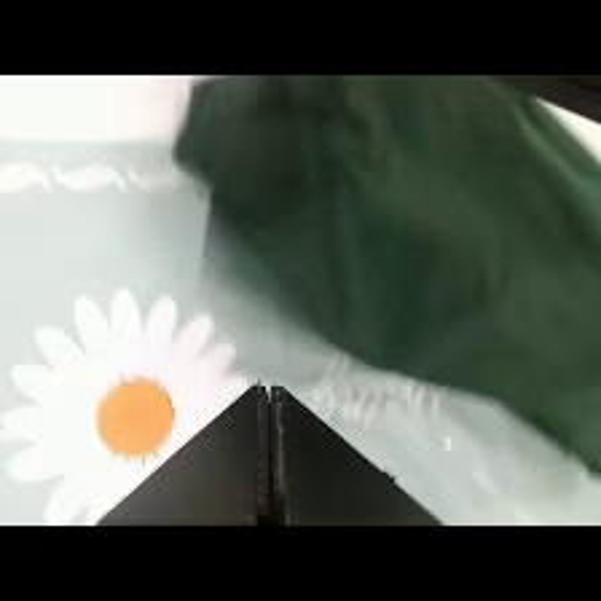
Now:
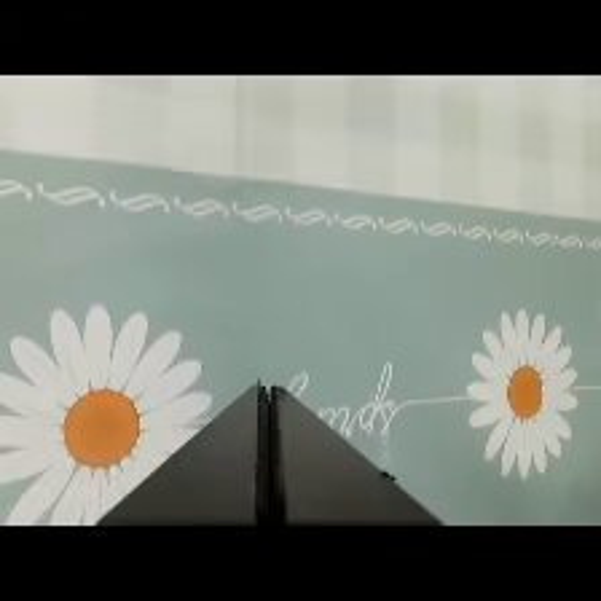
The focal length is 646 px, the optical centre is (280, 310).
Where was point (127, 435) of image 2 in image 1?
[162, 422]
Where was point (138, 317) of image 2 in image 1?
[165, 301]
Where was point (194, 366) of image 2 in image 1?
[227, 348]
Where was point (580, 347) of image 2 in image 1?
out of view
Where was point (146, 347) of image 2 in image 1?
[175, 331]
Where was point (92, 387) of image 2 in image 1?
[124, 377]
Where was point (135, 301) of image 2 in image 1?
[162, 283]
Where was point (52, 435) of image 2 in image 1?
[84, 426]
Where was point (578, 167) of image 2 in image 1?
out of view
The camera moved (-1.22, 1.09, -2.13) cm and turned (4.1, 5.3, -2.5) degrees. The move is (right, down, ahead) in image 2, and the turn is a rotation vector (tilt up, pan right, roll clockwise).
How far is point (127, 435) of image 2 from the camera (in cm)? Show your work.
In image 1: (162, 422)
Lens distortion: small
Corrected for the turn = (162, 422) rotated by (-4.1, -5.3, 2.5) degrees = (91, 467)
Parallax in x = 91 - 127 = -36 px
Pixels from centre = 91 - 280 = -189 px
Depth = (focal length · move right - pixels from centre · move ahead) / parallax = (646 · (-1.22) - (-189) · (-2.13)) / (-36) = (-788.12 - 402.57) / (-36) = -1190.69 / (-36) = 33.1 cm
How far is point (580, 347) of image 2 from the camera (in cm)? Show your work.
In image 1: out of view, so can't triangulate
Estimated depth ≈ 51.8 cm
